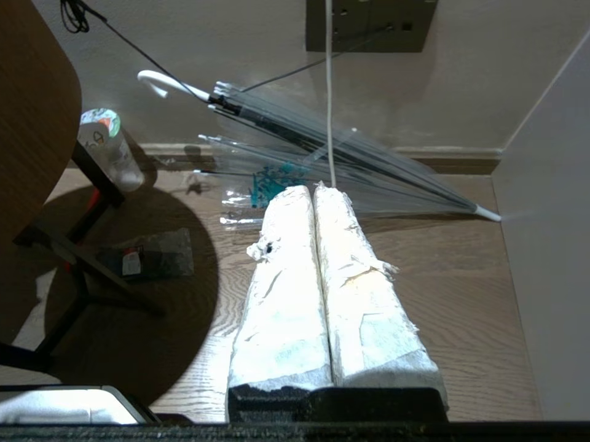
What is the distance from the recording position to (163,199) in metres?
0.873

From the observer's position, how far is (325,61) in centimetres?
62.9

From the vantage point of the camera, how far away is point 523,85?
2.179 feet

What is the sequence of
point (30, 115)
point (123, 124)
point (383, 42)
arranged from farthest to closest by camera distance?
point (123, 124) → point (383, 42) → point (30, 115)

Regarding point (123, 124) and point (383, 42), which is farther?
point (123, 124)

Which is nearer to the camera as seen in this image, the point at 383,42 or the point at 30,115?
the point at 30,115

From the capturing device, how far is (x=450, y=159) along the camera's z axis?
33.43 inches

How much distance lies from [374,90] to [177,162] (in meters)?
0.461

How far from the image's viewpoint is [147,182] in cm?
89.4

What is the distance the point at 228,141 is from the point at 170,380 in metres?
0.439

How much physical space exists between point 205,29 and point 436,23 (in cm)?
33.2

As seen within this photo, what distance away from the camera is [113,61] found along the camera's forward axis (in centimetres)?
63.8

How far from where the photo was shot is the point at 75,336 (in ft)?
2.395

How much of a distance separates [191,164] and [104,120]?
0.683ft

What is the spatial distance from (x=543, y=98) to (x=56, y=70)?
0.726 metres

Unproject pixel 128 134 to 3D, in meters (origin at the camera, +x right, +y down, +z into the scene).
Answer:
(-0.352, -0.182, 0.821)

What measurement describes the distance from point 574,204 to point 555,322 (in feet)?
0.631

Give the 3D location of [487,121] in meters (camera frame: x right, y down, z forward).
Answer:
(0.360, -0.186, 0.750)

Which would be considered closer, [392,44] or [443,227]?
[392,44]

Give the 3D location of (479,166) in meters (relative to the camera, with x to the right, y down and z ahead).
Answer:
(0.398, -0.117, 0.864)

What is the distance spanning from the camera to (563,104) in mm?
626

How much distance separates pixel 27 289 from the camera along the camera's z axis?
2.582ft

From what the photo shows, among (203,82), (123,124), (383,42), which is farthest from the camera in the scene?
(123,124)
